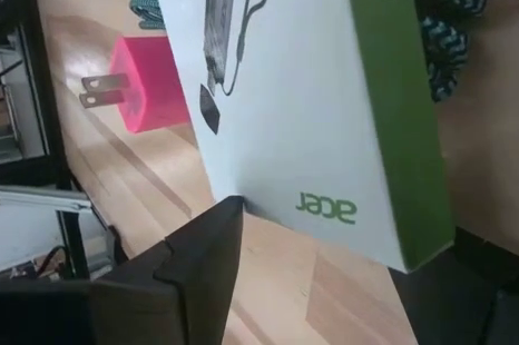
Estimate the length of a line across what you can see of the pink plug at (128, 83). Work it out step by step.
Actual span ≈ 3.7 cm
Edges: (119, 41), (140, 132)
Apparent span = √((140 - 119)² + (132 - 41)²) = 93 px
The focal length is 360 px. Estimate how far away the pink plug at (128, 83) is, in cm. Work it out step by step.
Distance = focal length × actual span / apparent span = 360 × 3.7 / 93 = 14.3 cm
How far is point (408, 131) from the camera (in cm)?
6.3
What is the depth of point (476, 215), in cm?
9.3
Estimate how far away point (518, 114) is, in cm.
8.1
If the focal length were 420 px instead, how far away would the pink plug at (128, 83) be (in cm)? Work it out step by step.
Distance = focal length × actual span / apparent span = 420 × 3.7 / 93 = 16.7 cm
